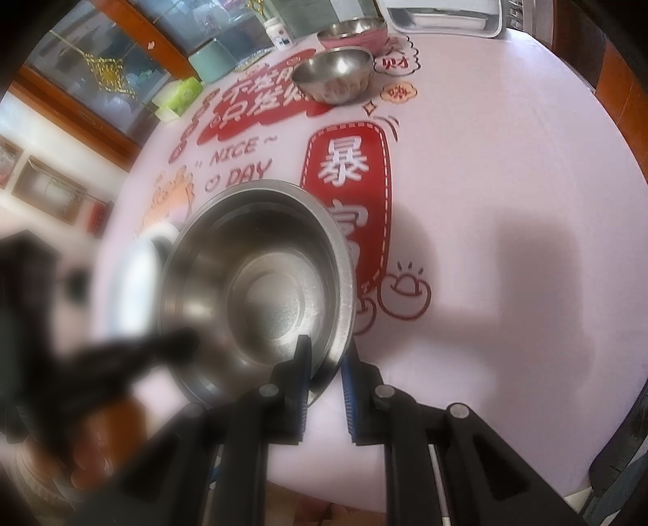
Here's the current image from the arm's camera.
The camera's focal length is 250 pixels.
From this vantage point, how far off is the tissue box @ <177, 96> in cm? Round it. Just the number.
45
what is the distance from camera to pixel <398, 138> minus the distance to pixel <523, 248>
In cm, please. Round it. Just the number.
7
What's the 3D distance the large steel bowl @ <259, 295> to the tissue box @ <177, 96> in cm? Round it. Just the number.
68
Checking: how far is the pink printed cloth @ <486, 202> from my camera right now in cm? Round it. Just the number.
18
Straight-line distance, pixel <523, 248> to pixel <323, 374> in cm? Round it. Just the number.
19
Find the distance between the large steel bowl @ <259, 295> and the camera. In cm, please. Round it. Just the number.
18
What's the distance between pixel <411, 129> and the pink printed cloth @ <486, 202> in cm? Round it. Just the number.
12
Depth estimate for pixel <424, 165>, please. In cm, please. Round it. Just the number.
21
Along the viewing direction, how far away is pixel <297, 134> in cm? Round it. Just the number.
28
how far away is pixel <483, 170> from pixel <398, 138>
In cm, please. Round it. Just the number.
10
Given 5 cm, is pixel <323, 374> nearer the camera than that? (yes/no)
no
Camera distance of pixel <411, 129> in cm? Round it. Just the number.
23
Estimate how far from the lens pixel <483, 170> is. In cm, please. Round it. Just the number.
19
